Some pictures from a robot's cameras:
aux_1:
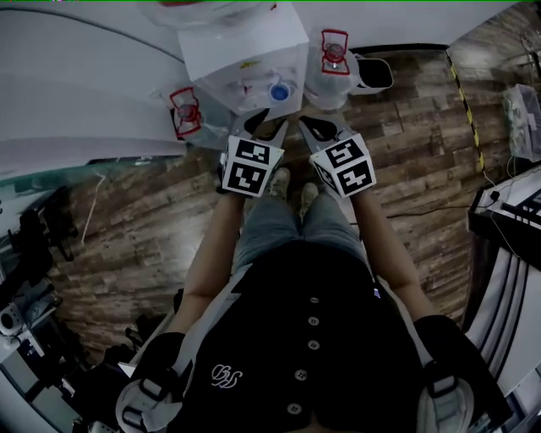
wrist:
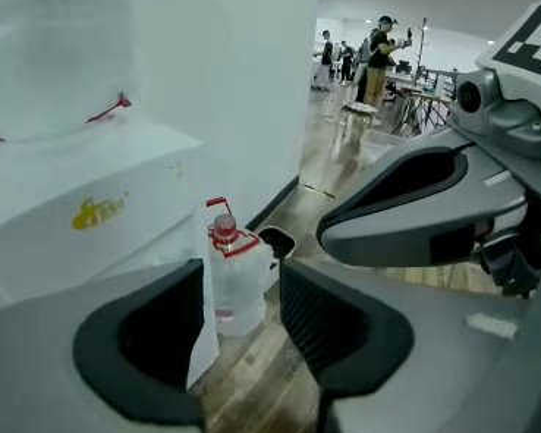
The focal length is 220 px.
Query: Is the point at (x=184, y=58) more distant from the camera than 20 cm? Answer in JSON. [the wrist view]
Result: {"result": true}
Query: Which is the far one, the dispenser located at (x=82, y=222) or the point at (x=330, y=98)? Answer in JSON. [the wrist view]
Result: {"result": "point at (x=330, y=98)"}
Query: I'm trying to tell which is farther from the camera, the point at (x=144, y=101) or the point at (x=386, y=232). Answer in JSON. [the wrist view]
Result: {"result": "point at (x=144, y=101)"}
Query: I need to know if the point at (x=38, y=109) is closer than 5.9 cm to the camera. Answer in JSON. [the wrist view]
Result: {"result": false}
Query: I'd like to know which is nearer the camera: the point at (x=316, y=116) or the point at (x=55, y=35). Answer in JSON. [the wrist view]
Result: {"result": "point at (x=55, y=35)"}
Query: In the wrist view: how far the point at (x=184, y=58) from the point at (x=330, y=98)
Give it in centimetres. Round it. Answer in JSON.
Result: {"result_cm": 412}
